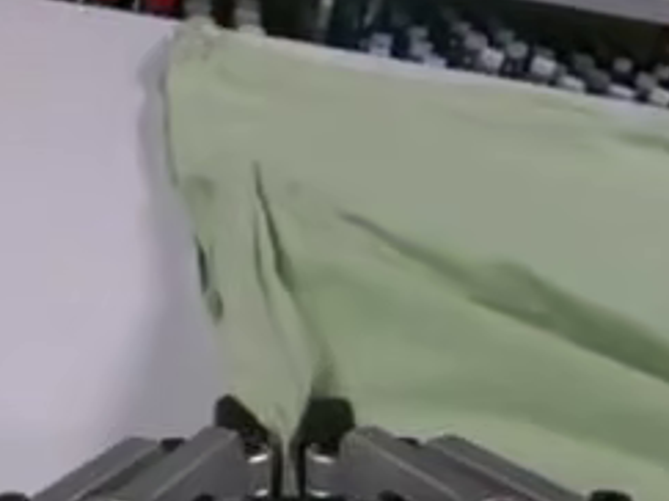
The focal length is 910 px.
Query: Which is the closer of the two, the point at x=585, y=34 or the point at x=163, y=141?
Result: the point at x=163, y=141
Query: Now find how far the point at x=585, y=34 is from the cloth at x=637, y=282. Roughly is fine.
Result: approximately 129 cm
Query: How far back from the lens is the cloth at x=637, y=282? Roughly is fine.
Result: approximately 37 cm
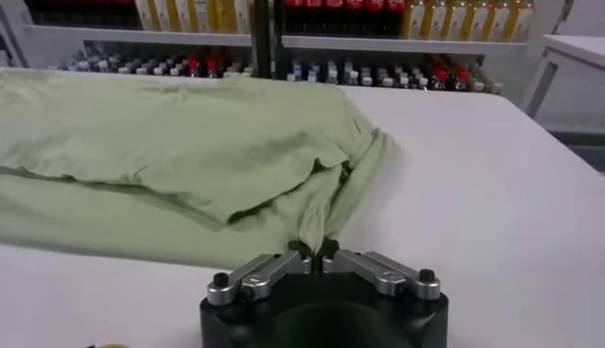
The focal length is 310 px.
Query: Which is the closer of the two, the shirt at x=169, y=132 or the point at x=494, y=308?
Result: the point at x=494, y=308
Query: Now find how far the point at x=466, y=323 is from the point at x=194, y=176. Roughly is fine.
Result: approximately 24 cm
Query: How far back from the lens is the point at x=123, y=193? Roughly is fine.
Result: approximately 28 cm
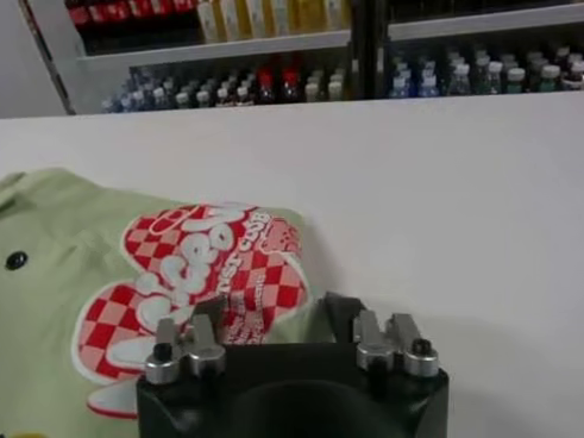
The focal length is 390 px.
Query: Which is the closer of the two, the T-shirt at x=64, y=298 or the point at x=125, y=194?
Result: the T-shirt at x=64, y=298
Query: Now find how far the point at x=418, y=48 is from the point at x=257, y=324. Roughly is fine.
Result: approximately 127 cm
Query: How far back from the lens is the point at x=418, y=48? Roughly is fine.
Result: approximately 126 cm
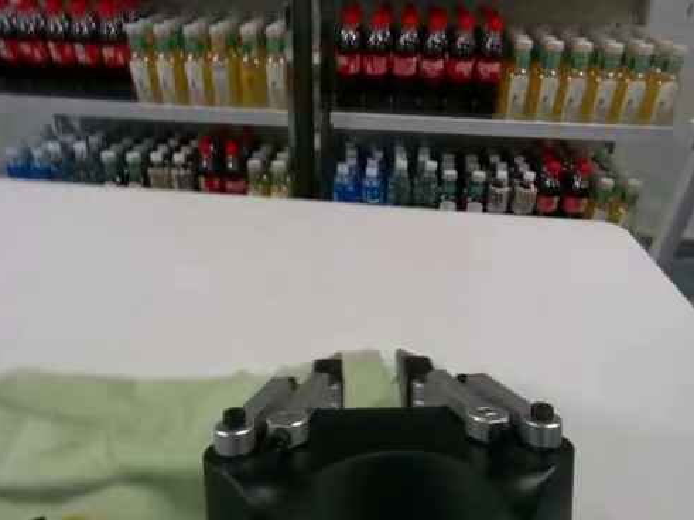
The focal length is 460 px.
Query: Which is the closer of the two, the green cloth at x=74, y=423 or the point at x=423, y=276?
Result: the green cloth at x=74, y=423
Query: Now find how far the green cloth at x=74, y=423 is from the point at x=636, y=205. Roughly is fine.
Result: approximately 139 cm
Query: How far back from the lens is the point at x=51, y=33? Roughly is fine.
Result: approximately 122 cm
